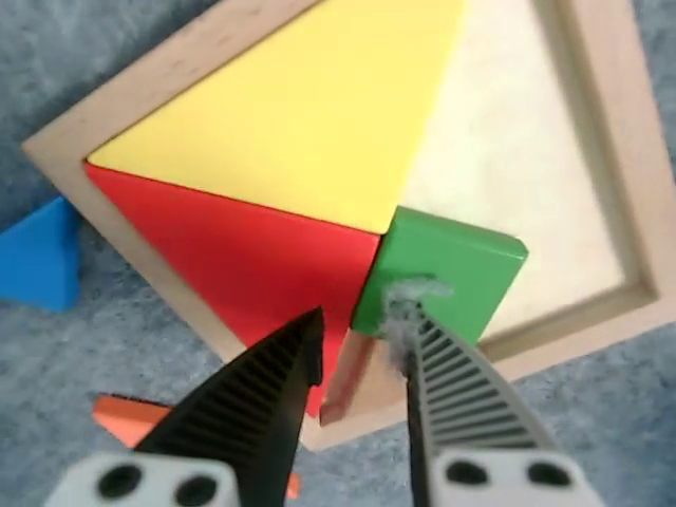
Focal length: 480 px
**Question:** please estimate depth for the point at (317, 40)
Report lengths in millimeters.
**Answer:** 88 mm.

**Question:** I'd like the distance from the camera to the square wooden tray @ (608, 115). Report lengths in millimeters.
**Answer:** 99 mm.

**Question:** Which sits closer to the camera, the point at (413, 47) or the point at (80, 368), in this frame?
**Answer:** The point at (413, 47).

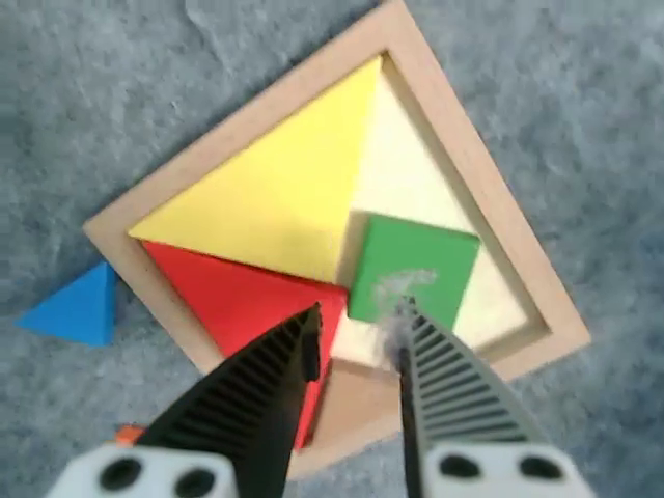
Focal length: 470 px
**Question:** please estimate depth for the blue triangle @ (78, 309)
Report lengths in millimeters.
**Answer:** 164 mm.

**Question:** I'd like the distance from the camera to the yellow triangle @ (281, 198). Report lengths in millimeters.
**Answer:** 144 mm.

